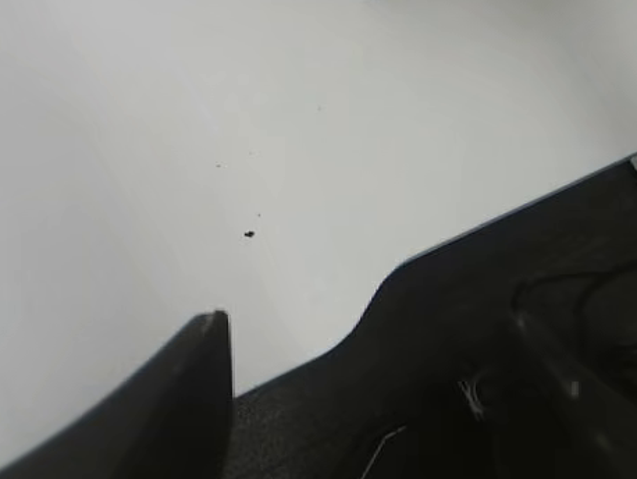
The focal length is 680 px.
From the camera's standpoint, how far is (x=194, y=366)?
0.323ft

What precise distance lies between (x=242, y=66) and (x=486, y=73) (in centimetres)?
14.5

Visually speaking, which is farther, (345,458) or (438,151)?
(345,458)

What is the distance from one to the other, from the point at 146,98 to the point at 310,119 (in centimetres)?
9.2

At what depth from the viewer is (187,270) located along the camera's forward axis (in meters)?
0.355

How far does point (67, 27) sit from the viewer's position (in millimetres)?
389

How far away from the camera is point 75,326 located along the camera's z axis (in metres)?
0.342

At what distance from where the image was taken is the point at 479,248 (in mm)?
1083

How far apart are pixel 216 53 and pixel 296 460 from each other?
707mm

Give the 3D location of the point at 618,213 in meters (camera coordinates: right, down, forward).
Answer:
(0.590, -0.051, 1.330)

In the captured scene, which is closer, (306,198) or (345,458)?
(306,198)

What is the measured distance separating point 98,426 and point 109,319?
27.0cm

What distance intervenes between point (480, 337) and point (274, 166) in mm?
747

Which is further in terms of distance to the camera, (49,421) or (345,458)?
(345,458)

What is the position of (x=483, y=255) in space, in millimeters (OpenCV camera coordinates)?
(261, 25, 1081)

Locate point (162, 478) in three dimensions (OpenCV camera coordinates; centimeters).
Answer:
(-1.9, 2.8, 8.6)

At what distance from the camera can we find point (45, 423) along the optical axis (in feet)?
1.083

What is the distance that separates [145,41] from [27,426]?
8.27 inches

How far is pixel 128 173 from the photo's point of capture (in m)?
0.367

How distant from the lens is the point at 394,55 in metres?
0.401

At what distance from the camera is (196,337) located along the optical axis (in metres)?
0.107
